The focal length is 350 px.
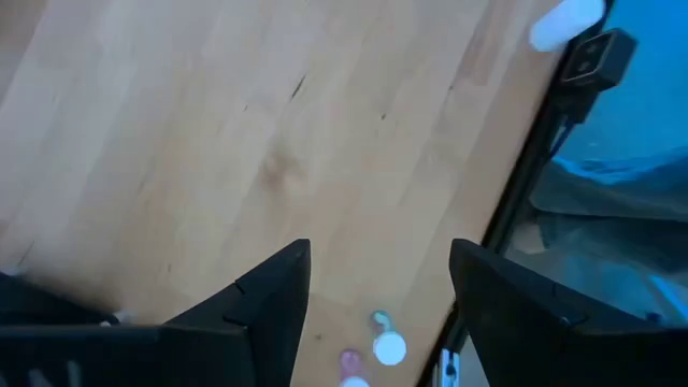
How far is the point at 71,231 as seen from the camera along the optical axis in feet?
1.072

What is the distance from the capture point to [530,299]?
67 millimetres

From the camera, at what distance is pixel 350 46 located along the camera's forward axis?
1.125ft

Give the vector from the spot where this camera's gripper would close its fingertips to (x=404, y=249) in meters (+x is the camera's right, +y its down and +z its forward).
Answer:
(0.049, 0.035, 0.246)

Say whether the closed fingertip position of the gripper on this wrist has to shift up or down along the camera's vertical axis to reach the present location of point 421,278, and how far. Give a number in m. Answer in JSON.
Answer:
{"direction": "down", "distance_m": 0.066}

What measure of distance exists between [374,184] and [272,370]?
28.5 cm

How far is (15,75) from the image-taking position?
0.318 metres

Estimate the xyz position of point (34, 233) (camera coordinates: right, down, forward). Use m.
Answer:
(-0.294, 0.035, 0.324)

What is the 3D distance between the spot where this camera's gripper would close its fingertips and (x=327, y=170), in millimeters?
242

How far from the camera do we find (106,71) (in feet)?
1.065

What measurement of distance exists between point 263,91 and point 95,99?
15.8cm

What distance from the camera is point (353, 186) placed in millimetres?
348

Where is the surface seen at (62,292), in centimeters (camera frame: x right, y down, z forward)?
(-27.1, 9.2, 32.8)

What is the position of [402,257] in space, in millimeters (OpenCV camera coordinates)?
(57, 62, 355)

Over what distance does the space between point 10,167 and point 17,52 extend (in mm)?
106

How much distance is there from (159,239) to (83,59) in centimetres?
18.3

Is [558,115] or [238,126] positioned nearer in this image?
[238,126]

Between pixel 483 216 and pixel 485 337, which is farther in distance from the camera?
pixel 483 216

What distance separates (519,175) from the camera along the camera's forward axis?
14.22 inches

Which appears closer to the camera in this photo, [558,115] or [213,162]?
[213,162]

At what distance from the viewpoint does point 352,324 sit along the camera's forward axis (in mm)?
353

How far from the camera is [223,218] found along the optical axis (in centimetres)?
33.8

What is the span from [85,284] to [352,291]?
257 millimetres

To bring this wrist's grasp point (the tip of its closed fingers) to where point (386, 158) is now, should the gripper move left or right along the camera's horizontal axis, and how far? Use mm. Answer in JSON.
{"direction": "right", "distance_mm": 29}
